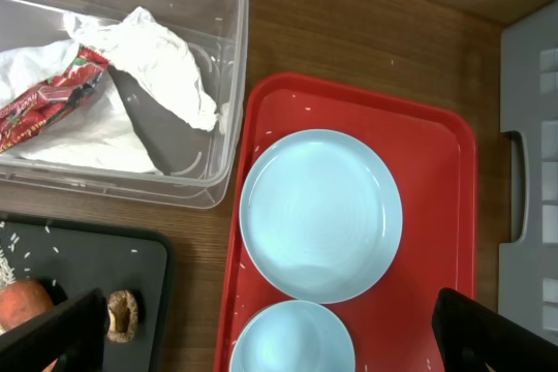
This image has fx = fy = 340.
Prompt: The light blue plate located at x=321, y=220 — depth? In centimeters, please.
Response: 37.3

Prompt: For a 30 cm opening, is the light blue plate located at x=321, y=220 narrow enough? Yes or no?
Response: yes

